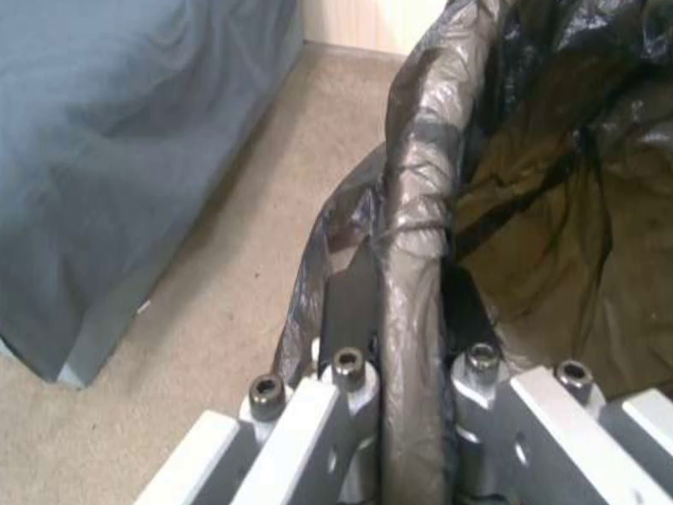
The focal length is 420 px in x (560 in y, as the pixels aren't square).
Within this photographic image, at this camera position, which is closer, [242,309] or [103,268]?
[103,268]

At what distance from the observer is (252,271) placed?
2.317ft

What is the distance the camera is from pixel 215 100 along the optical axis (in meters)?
0.645

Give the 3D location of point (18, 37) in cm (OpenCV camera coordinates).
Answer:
(-38.5, -19.5, 51.6)

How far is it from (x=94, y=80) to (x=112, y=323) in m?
0.283

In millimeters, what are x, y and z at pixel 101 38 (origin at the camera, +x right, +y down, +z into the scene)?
(-284, -194, 512)

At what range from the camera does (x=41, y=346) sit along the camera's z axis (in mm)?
476

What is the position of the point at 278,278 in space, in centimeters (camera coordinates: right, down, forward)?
(-9.5, 3.3, 69.2)

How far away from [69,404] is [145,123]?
0.339 m

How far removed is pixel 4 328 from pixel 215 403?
253mm

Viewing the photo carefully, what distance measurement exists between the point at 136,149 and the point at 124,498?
336mm

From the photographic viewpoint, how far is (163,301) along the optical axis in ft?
2.290

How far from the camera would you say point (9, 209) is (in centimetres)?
41.1

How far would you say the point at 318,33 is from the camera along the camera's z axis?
1.052m

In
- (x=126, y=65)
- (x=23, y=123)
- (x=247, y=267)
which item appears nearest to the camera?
(x=23, y=123)

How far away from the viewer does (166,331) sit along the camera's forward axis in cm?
66.9

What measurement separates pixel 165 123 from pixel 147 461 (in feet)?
1.114

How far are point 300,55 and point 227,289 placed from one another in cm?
54.7

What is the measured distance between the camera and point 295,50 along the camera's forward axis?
0.996 meters

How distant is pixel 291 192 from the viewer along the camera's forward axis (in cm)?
78.3

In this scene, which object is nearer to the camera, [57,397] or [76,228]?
[76,228]

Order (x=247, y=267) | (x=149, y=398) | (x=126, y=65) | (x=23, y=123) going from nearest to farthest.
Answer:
(x=23, y=123), (x=126, y=65), (x=149, y=398), (x=247, y=267)

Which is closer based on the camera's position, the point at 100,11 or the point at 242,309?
the point at 100,11
